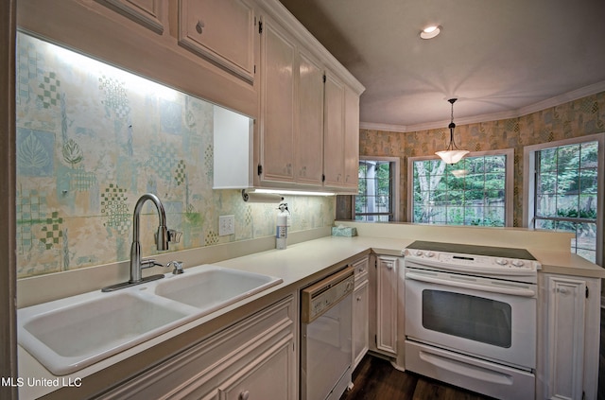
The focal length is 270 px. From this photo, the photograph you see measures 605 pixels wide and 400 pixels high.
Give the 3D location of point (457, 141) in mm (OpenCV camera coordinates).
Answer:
(2588, -981, 4539)

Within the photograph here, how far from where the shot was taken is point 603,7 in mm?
1797

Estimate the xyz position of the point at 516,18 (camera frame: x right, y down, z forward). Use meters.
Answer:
(1.50, -1.27, 1.90)

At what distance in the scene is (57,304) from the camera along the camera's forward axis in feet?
3.04

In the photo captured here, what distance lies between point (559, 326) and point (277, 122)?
6.93 ft

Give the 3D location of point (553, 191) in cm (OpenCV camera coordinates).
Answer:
(341, -12, 369)

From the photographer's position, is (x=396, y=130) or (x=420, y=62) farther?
(x=396, y=130)

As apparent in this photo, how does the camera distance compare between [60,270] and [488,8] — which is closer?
[60,270]

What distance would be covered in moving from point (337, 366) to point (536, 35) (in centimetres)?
285

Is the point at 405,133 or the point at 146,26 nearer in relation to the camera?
the point at 146,26

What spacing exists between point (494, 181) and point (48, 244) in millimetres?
5180

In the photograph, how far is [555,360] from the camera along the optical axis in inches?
66.1

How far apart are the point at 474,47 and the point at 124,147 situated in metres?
2.68

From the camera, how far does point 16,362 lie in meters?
0.34

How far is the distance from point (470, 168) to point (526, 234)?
100 inches

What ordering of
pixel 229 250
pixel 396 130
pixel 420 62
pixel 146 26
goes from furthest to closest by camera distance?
pixel 396 130, pixel 420 62, pixel 229 250, pixel 146 26

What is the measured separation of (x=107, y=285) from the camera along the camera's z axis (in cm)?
110

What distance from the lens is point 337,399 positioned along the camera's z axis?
176 cm

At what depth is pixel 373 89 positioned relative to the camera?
320 centimetres

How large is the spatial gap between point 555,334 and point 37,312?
8.42ft

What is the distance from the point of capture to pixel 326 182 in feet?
7.01

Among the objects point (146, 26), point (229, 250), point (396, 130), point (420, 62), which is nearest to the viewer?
point (146, 26)

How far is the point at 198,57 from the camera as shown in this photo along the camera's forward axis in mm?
1095
